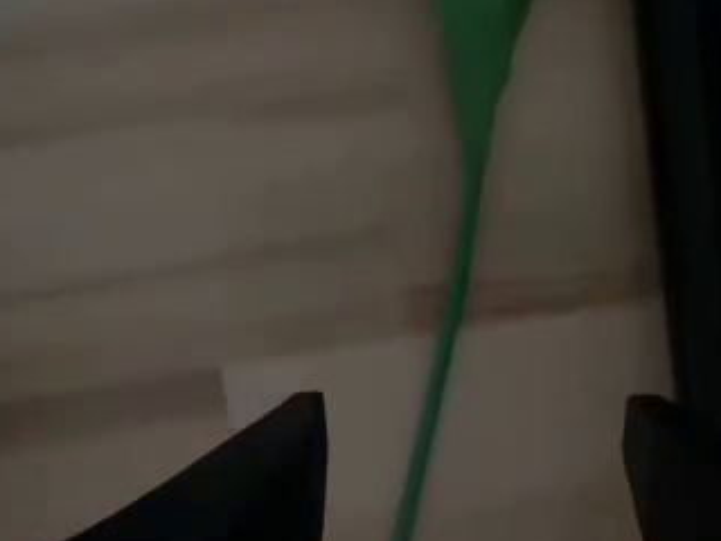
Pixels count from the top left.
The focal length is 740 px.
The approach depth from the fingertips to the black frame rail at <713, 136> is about 7 cm.
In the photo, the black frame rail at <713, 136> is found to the right of the gripper.
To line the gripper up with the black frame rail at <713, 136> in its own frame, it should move 6 cm right and 3 cm up.
